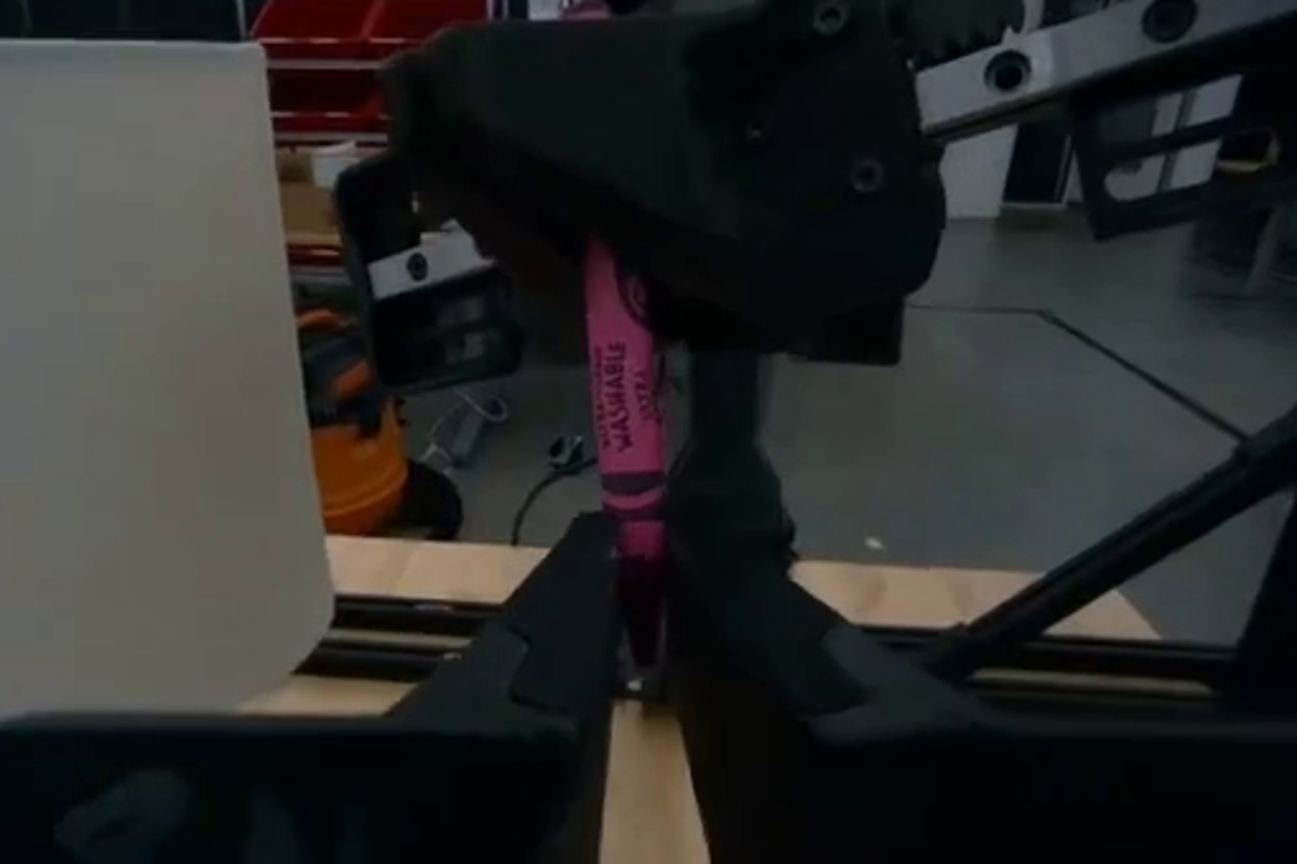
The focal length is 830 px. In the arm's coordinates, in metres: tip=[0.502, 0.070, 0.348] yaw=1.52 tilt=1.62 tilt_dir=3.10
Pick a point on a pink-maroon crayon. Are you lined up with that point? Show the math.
Pink-maroon crayon: at (625, 406)
Spot straight below the gripper: (644, 556)
Offset right in the image ≈ -0.003 m
Offset up in the image ≈ 0.002 m
Image right, in the arm's axes = (cos(yaw), sin(yaw)) = (cos(1.52), sin(1.52)) = (0.051, 0.999)
Image up, in the arm's axes = (-sin(yaw), cos(yaw)) = (-0.999, 0.051)
Move = offset right · image right + offset up · image up = -0.003 · (0.051, 0.999) + 0.002 · (-0.999, 0.051) = (-0.002, -0.003) m
Goal = tip + move = (0.502, 0.070) + (-0.002, -0.003) = (0.500, 0.067) m
Length of the move = √((-0.002)² + (-0.003)²) = 0.004 m
Lined up (within 0.02 m)? 0.004 < 0.02, so yes
